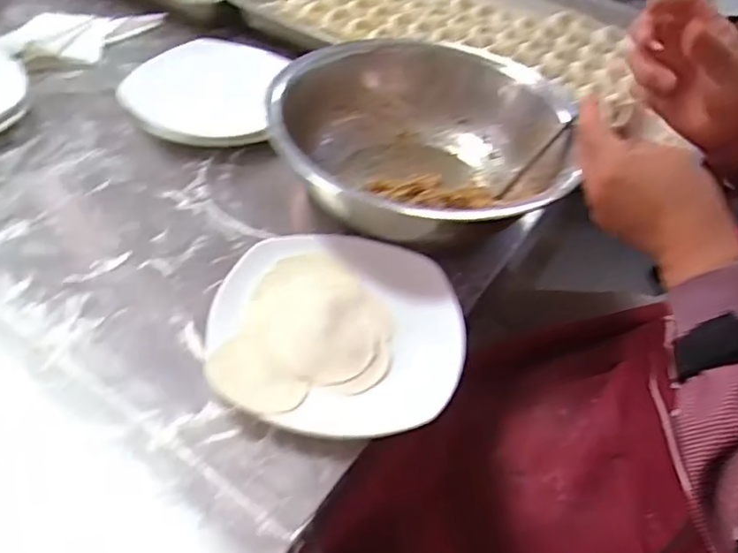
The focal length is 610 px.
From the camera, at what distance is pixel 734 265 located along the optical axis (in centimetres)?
37.0

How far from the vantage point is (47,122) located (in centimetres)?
60.7

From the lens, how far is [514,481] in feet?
1.67

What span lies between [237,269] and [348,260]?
9.4 cm

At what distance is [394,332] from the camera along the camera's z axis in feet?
1.54

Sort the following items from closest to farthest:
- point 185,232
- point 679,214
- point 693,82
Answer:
point 679,214, point 693,82, point 185,232

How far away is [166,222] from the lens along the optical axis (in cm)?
53.6

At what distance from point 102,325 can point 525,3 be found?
747 millimetres

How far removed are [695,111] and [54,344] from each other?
509 mm

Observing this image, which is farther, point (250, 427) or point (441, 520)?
point (441, 520)

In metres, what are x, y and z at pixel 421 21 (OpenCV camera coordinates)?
(0.071, -0.347, 0.831)

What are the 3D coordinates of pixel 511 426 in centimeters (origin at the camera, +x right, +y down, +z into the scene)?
(12.2, 12.9, 52.9)

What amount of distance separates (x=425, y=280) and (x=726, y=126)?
0.25 metres

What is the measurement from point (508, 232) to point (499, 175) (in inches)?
3.21

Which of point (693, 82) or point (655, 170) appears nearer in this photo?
point (655, 170)

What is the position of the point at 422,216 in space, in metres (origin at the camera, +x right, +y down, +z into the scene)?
(0.044, -0.049, 0.501)

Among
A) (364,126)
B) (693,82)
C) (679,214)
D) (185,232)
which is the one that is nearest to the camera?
(679,214)

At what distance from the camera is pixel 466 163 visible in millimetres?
639

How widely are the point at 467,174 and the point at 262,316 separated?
291 mm

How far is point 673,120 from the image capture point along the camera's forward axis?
1.628ft

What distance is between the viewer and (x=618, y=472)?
0.48m

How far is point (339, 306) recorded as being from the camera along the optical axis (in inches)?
18.07

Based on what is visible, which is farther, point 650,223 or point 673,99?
point 673,99
